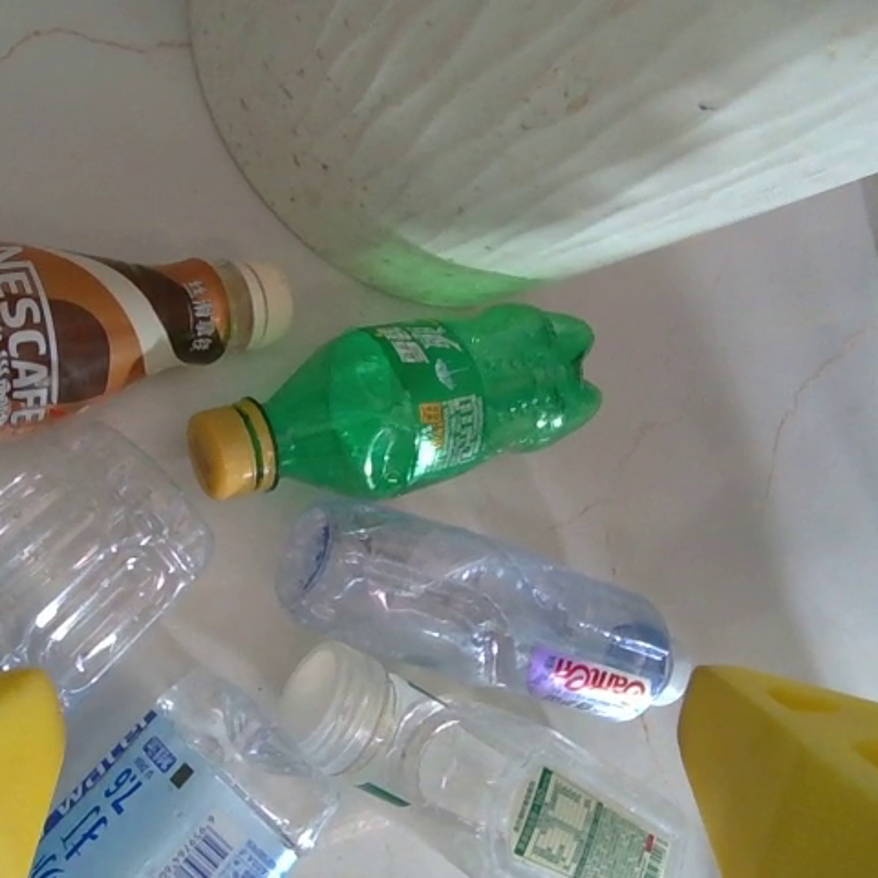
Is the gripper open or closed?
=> It is open.
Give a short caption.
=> Several plastic bottles lie on a pale surface between yellow gripper fingers.
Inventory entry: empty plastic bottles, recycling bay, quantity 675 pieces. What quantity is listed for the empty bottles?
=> The listed quantity is 675 pieces.
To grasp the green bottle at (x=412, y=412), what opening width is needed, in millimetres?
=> 57
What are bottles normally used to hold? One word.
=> Drinks
